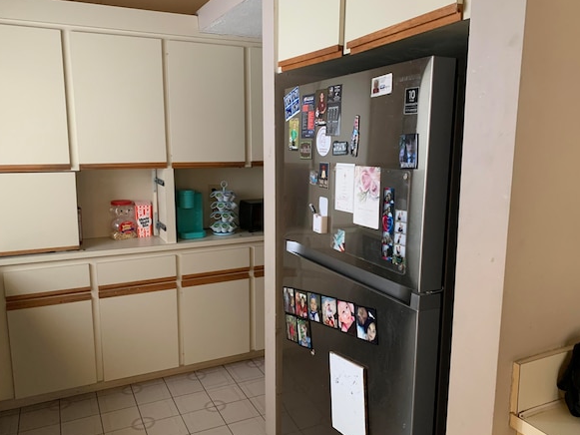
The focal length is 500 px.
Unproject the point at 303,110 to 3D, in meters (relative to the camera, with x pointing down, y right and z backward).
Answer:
(-0.38, 0.05, -1.75)

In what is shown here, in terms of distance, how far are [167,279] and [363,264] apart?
1751 millimetres

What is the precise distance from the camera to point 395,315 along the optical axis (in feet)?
4.55

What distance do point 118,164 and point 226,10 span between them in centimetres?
102

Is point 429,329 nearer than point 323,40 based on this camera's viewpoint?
Yes

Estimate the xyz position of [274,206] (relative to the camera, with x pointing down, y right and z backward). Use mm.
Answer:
(-48, -67, -2083)

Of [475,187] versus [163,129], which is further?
[163,129]

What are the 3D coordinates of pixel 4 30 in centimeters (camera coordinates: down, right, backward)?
(-92, -140, -245)

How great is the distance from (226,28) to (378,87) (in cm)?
171

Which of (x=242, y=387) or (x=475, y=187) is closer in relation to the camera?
(x=475, y=187)

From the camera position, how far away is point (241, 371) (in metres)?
3.18

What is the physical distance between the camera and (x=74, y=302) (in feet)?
8.90

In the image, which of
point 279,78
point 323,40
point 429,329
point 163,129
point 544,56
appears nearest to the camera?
point 544,56

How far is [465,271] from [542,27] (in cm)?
55

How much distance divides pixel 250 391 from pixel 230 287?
64 cm

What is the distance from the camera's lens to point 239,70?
9.95 feet

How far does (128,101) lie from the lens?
277 cm

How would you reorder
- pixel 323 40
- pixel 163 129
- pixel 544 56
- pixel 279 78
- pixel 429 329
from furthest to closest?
pixel 163 129
pixel 279 78
pixel 323 40
pixel 429 329
pixel 544 56

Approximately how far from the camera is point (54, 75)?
8.43 feet

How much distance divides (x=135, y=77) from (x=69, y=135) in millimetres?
477

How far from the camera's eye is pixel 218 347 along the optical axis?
10.3 ft

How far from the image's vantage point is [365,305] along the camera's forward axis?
1.50 m

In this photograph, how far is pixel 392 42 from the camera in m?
1.41
